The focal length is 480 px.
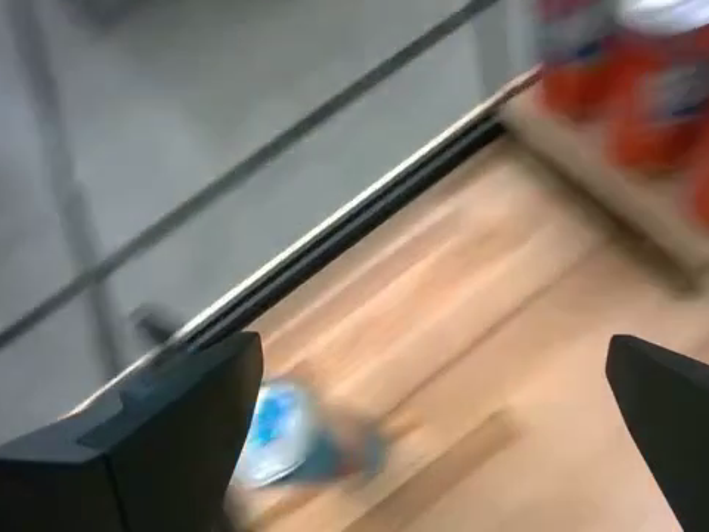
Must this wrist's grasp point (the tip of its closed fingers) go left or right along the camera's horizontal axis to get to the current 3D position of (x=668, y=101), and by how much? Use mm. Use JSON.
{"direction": "right", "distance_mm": 153}

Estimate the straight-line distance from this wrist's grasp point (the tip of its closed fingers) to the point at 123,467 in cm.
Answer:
6.7

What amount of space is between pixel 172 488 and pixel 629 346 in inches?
3.45

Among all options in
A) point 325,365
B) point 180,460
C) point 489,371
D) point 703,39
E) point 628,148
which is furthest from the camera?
point 325,365

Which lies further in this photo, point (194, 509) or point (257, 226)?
point (257, 226)

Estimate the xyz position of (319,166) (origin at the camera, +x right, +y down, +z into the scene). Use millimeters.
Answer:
(-111, -327, 1591)

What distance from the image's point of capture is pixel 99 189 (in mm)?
1892

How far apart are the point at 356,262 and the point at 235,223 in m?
1.264

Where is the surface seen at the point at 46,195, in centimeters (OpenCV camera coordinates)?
(-121.2, -27.7, 198.0)

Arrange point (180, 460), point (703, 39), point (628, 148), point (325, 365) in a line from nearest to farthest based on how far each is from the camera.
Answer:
1. point (180, 460)
2. point (703, 39)
3. point (628, 148)
4. point (325, 365)

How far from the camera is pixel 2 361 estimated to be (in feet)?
5.568

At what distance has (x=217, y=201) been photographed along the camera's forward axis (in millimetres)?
1678

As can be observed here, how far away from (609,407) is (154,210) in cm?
170.5

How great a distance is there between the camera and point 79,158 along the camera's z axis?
2016 mm

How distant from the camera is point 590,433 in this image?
0.299m

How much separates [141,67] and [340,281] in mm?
2141

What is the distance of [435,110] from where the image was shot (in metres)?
1.539

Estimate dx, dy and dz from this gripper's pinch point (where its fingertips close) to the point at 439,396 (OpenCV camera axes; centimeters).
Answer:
(4.3, 7.5, 23.5)

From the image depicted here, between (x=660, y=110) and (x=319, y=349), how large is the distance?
0.945ft

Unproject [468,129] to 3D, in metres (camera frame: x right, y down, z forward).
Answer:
(0.101, -0.120, 0.416)

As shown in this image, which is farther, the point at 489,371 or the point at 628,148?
the point at 489,371

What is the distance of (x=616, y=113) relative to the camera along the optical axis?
0.287 meters

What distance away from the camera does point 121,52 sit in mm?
2247

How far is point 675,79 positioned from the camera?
0.773 ft

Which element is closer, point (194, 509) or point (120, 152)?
point (194, 509)

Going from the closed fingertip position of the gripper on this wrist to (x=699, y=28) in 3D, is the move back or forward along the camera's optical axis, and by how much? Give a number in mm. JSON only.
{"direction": "forward", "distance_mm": 102}

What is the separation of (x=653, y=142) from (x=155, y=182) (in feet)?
5.873
